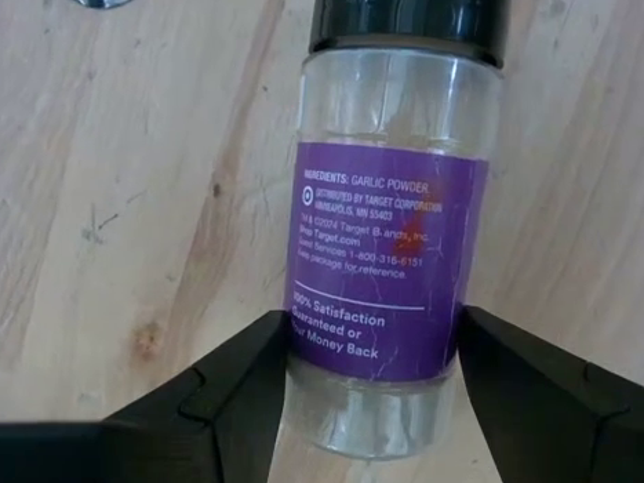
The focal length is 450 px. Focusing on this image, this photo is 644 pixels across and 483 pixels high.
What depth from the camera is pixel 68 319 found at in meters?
0.153

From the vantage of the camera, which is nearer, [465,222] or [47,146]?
[465,222]

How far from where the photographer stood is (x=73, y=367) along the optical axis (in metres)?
0.156

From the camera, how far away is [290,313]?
4.33 inches

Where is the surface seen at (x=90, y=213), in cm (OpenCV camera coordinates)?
(-7.6, -0.9, 14.6)

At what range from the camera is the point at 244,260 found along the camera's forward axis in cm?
14.5

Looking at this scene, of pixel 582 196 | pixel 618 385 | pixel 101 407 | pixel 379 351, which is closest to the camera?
pixel 618 385

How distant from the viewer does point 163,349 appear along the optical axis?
0.499ft

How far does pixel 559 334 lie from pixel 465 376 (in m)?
0.058

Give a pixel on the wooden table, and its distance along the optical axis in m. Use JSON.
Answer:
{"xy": [50, 199], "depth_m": 0.147}

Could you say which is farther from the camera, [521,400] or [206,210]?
[206,210]

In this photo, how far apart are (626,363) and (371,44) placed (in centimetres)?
12.7

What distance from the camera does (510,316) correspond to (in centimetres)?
14.0

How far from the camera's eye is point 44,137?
144 millimetres

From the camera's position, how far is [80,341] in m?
0.154

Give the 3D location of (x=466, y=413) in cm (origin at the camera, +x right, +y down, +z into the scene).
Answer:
(4.8, 5.7, 14.7)

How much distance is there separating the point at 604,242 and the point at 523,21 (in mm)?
70

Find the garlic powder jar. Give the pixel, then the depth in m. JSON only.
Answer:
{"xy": [392, 218], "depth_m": 0.094}
